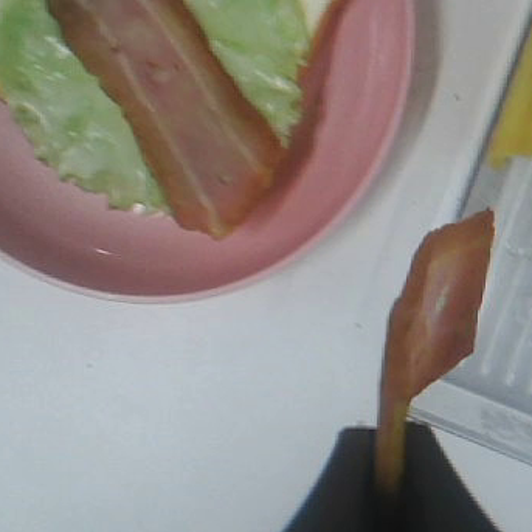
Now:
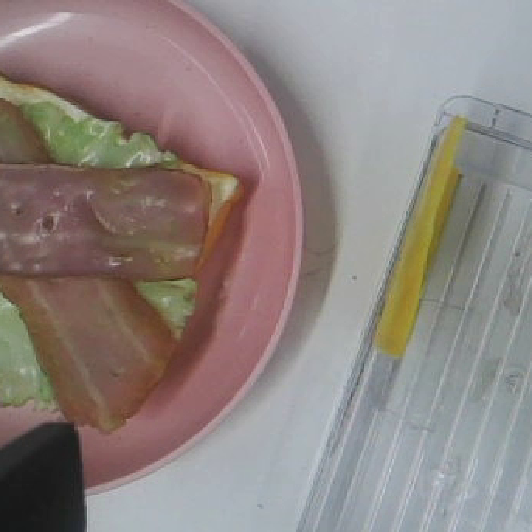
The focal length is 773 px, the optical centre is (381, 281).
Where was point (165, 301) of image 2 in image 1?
[270, 107]
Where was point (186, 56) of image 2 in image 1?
out of view
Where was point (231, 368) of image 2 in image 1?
[332, 185]
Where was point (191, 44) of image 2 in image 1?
out of view
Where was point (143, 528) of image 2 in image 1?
[240, 343]
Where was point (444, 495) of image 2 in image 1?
out of view
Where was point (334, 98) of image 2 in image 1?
out of view
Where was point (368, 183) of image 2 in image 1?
out of view
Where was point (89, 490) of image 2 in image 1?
[195, 296]
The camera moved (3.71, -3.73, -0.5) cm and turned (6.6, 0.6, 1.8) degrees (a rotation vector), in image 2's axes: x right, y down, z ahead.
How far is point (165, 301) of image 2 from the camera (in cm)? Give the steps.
Match in image 1: (270, 107)
Lens distortion: small
Without the rotation = (270, 107) rotated by (-6.6, -0.6, -1.8) degrees = (260, 202)
Disparity in y = 202 - 301 = -99 px
Pixels from centre = 202 - 281 = -79 px
Depth = (focal length * move down - pixels from centre * move ahead) / disparity = (773 * (-3.73) - (-79) * (-0.5)) / (-99) = (-2883.29 - 39.5) / (-99) = -2922.79 / (-99) = 29.5 cm
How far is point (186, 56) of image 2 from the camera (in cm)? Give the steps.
Match in image 1: out of view, so can't triangulate
Depth ≈ 31.8 cm
